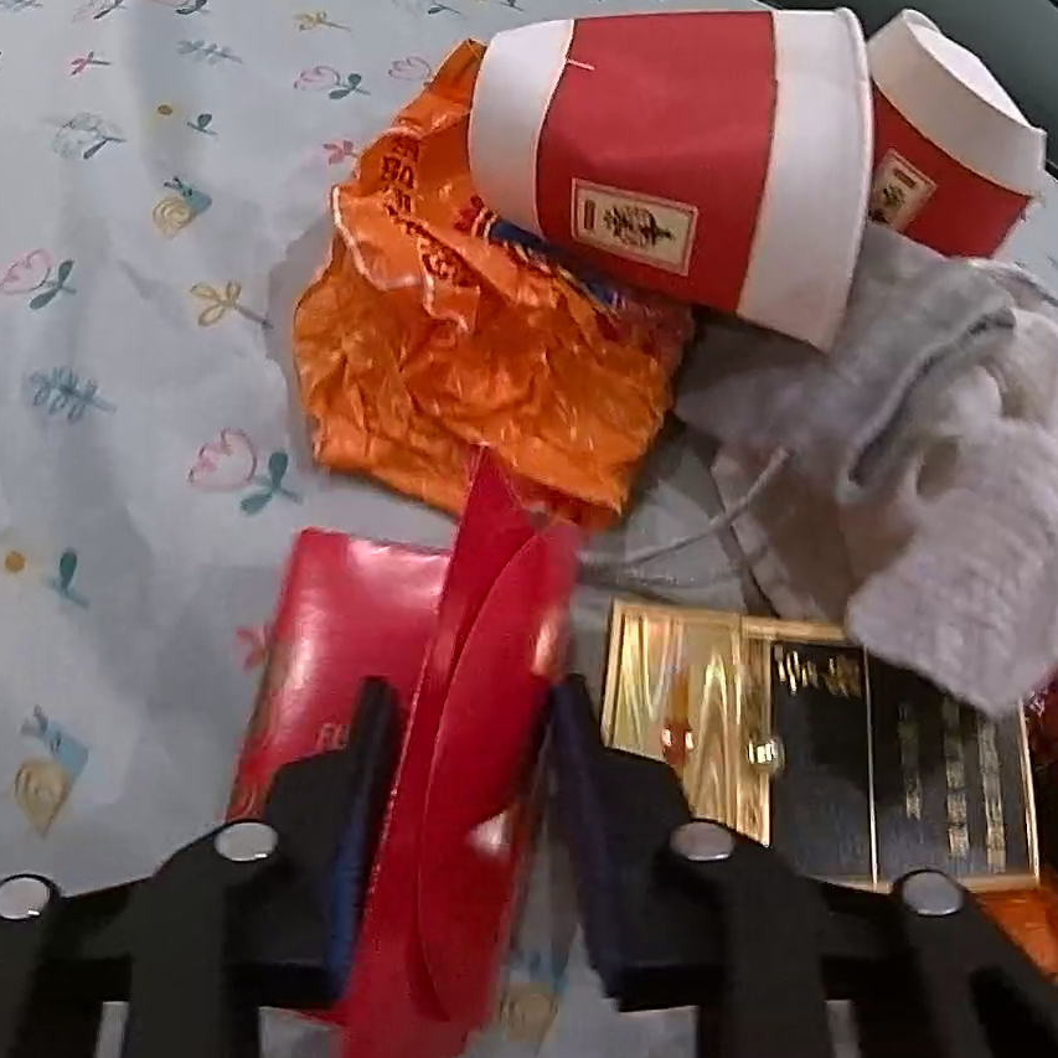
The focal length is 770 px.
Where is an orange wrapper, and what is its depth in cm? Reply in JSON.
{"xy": [445, 339], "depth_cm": 15.3}
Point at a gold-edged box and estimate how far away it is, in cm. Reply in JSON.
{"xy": [811, 747], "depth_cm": 12.6}
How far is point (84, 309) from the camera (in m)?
0.159
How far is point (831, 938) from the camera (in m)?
0.064
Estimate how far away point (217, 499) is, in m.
0.148
